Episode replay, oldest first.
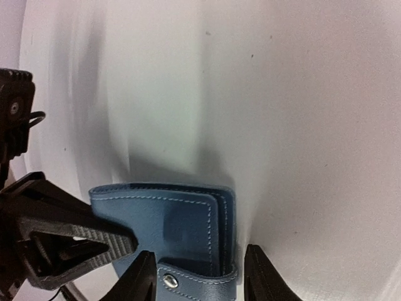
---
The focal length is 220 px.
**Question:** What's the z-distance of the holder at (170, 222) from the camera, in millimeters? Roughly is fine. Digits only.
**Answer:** 98

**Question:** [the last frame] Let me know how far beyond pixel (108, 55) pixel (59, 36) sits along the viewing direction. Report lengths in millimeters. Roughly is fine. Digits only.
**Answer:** 54

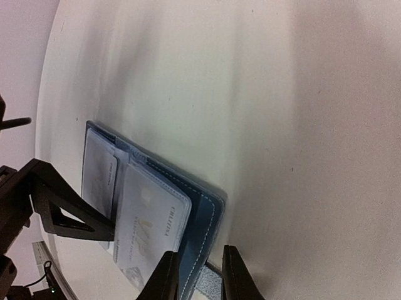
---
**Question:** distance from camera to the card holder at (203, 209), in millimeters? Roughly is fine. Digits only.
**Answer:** 100

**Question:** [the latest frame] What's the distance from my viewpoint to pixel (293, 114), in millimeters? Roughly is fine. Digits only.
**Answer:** 78

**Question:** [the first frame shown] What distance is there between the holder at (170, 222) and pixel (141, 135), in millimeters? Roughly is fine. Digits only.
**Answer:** 56

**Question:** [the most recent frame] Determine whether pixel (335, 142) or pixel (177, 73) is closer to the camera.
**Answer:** pixel (335, 142)

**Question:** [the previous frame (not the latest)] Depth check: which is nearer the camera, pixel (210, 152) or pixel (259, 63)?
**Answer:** pixel (259, 63)

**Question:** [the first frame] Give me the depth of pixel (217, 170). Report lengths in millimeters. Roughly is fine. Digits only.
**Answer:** 100

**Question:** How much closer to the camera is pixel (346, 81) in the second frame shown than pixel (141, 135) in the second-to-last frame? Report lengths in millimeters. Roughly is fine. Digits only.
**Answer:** 63

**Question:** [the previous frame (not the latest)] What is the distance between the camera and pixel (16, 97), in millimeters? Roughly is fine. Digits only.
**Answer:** 94

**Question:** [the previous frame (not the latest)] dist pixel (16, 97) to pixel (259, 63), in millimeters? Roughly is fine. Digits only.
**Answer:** 132

